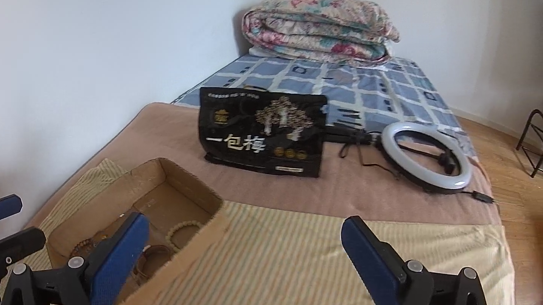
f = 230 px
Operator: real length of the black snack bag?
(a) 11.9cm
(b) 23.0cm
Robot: (b) 23.0cm
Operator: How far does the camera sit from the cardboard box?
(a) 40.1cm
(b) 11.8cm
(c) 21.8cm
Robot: (a) 40.1cm
